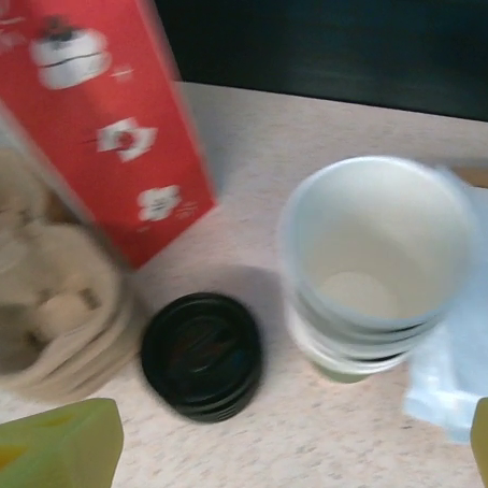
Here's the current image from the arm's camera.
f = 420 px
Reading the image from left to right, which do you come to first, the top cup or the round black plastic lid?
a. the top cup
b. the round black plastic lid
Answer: b
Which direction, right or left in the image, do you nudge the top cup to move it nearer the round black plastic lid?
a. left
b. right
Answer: a
